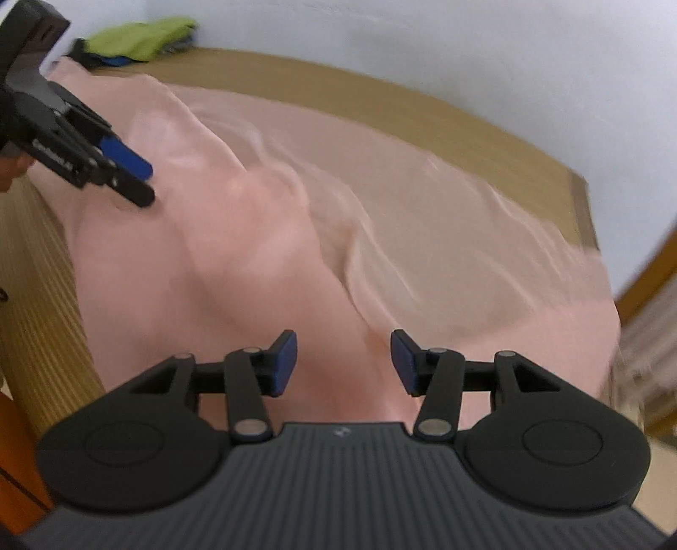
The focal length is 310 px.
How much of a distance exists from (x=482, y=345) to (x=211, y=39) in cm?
105.2

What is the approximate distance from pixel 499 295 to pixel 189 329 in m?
0.258

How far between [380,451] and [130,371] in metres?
0.182

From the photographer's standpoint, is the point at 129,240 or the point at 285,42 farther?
the point at 285,42

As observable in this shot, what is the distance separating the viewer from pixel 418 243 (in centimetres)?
29.0

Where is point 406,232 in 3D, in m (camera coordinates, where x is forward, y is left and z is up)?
(0.297, -0.060, 0.057)

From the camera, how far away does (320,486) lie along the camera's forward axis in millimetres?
46

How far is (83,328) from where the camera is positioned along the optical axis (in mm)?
170

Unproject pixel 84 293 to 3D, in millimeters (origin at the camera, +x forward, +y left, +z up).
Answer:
(186, 205, -2)

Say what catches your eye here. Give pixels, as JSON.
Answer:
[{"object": "green cloth", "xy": [143, 36]}]

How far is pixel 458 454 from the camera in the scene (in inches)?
2.12

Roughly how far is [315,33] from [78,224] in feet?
2.177

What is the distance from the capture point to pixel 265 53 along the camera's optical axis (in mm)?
638

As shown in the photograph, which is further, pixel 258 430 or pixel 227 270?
pixel 227 270

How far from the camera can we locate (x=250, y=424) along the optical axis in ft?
0.202

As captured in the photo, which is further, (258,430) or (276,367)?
(276,367)

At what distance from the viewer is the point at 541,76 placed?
1.340 ft

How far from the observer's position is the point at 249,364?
91 mm
